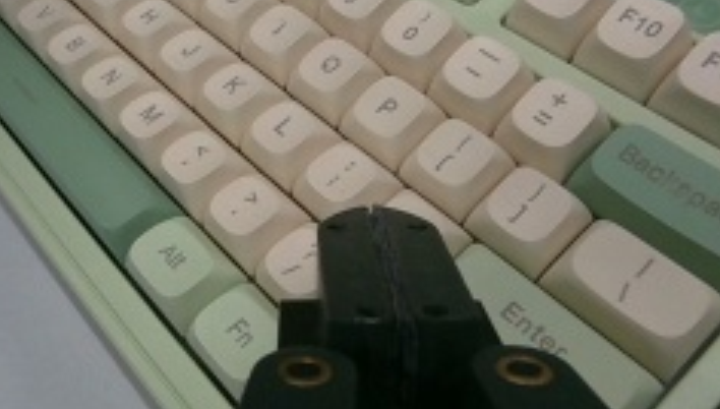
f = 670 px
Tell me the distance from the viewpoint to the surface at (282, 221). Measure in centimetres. That's 13.6cm.
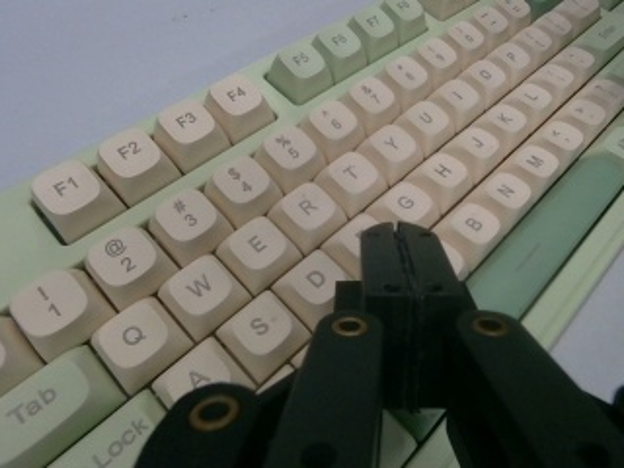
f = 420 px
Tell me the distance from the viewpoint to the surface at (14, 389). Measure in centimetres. That's 10.0cm.
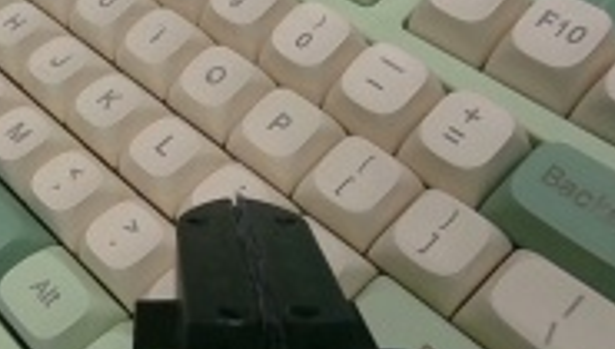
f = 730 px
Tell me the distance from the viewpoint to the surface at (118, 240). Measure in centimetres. That's 13.3cm.
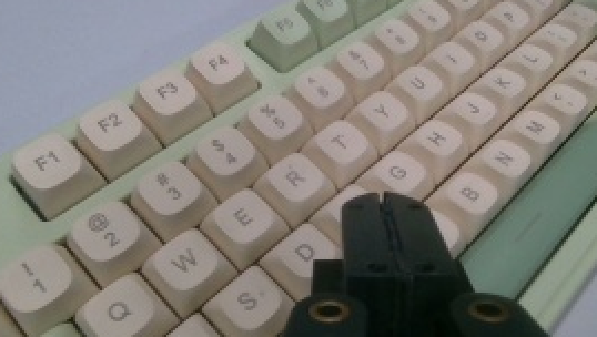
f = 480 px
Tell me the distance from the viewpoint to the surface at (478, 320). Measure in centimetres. That's 6.6cm.
